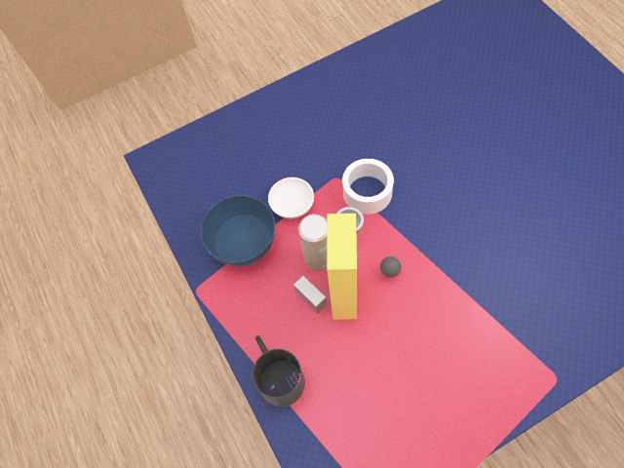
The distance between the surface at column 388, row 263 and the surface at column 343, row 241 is 21 cm.
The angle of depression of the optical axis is 63 degrees.
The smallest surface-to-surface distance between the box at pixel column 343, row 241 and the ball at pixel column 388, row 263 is 4 cm.
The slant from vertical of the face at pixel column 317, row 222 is 89 degrees.
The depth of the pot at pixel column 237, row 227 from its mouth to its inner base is 5 cm.
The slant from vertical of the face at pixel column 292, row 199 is 90 degrees.
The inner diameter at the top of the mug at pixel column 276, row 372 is 7 cm.
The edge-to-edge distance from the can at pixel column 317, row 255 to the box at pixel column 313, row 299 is 3 cm.
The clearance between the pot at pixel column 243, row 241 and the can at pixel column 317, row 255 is 6 cm.
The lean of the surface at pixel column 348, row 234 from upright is 90 degrees.
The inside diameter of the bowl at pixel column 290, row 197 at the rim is 8 cm.
